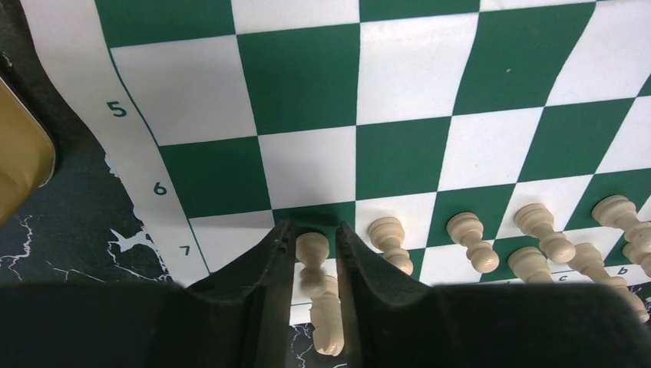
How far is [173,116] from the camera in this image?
11.5 centimetres

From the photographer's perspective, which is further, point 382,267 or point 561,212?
point 561,212

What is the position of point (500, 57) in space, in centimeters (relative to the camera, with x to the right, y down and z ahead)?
(6.2, -4.5, 11.3)

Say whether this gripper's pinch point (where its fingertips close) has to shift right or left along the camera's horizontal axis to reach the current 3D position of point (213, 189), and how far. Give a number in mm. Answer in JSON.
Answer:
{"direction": "left", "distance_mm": 41}

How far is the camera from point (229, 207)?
0.143m

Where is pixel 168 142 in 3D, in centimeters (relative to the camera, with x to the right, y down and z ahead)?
(-5.6, -1.6, 12.2)

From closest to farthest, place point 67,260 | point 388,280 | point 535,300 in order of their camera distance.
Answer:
point 535,300 → point 388,280 → point 67,260

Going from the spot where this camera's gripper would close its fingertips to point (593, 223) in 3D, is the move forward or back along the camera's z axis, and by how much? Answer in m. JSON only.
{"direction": "forward", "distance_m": 0.022}

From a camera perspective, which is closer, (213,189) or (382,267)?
(382,267)

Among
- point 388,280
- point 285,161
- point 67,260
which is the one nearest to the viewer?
point 388,280

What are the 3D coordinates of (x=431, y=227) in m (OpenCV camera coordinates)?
(0.054, 0.020, 0.162)

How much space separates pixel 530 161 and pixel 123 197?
6.82 inches

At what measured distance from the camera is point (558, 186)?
0.502 ft

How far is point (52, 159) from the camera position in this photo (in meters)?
0.118

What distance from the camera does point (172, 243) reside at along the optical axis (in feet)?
0.503

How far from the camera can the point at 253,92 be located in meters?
0.113

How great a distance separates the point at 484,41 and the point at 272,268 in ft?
0.325

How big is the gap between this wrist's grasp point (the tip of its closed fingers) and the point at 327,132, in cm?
4.6

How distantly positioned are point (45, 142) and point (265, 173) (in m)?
0.076

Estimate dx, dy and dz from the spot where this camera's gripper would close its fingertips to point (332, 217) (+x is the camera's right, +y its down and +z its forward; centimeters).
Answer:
(0.8, -0.4, 0.2)

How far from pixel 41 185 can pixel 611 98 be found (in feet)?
0.733

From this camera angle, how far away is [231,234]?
15.3 cm

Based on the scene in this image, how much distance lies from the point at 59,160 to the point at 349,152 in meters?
0.110

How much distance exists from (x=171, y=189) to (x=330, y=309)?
0.094 m

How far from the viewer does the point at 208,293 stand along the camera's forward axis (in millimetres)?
69

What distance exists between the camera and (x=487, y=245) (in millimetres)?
145

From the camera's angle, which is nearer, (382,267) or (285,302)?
(382,267)
